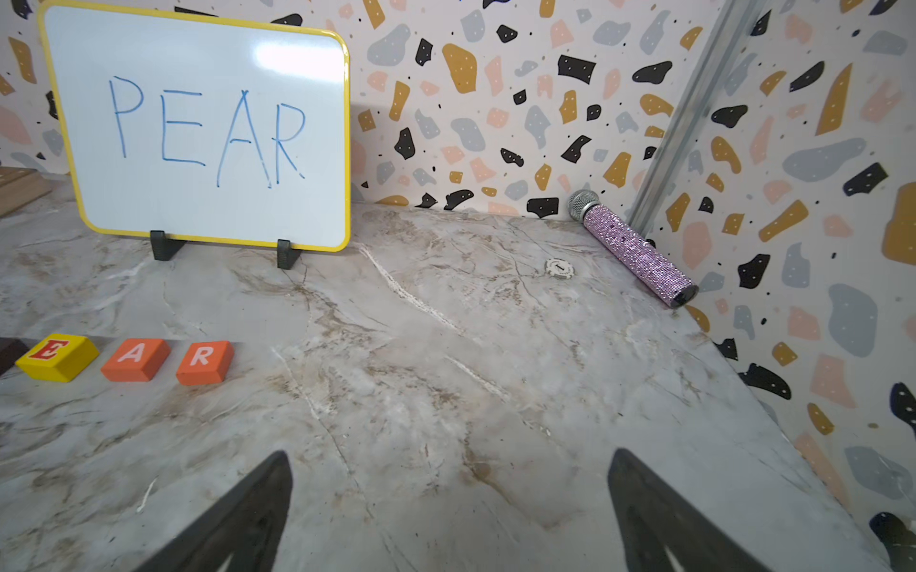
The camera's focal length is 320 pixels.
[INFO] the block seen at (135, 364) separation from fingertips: 11.6 inches
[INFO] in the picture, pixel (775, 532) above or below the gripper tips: below
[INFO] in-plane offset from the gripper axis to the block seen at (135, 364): left 9.8 inches, down 3.1 inches
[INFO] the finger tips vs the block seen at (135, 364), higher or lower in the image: lower
